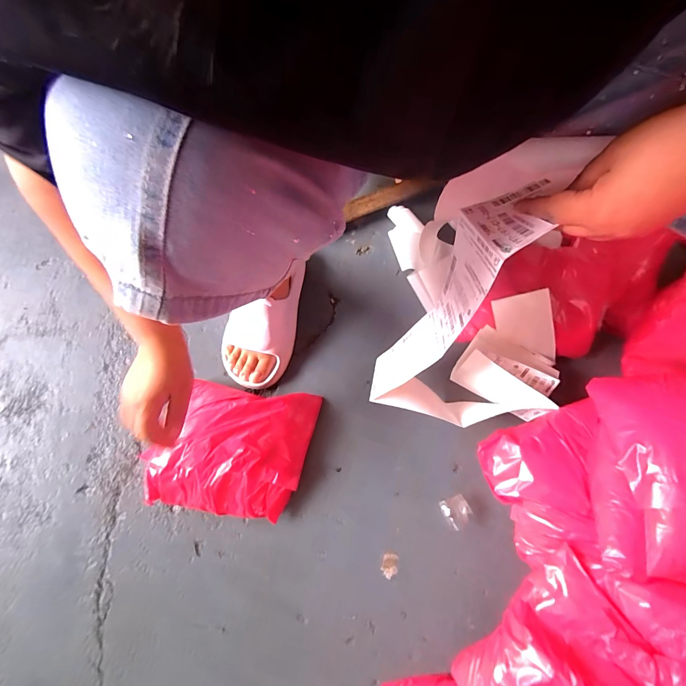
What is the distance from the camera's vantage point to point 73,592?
466 mm

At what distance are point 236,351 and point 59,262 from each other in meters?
0.39

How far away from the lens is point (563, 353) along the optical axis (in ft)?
1.73

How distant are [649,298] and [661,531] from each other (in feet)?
1.20

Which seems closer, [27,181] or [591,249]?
[27,181]

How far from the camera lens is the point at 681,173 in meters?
0.19

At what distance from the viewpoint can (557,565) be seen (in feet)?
1.26

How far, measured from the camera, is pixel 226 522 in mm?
490

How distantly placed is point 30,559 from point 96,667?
17.0cm

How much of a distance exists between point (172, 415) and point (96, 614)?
32.5 cm

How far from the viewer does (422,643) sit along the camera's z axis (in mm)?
445

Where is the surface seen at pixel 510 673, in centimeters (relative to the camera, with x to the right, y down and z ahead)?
(17.1, 33.6, 35.1)

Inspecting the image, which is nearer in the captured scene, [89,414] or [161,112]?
[161,112]

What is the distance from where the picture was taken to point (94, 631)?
453mm

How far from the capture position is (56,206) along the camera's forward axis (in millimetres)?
316

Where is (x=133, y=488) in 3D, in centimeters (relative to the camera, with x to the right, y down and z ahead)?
(-30.7, 21.3, 50.6)

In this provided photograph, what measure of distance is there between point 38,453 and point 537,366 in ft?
2.50

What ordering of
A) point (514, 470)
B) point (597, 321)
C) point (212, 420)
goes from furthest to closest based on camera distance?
1. point (597, 321)
2. point (212, 420)
3. point (514, 470)

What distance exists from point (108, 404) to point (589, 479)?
26.36 inches

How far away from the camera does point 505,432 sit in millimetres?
450

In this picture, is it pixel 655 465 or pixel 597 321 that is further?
pixel 597 321

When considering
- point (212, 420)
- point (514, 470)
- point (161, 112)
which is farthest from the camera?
point (212, 420)

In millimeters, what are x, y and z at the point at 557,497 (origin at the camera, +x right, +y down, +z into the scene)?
(241, 174, 388)
